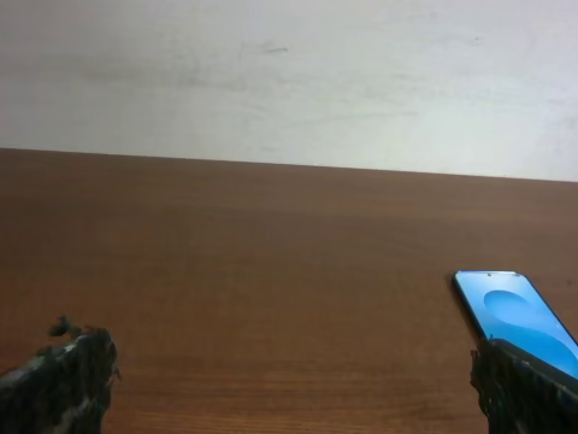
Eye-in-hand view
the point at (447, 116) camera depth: 23 in
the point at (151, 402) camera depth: 11 in
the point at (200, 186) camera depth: 22 in
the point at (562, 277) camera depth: 16 in
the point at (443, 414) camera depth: 10 in
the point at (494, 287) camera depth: 15 in
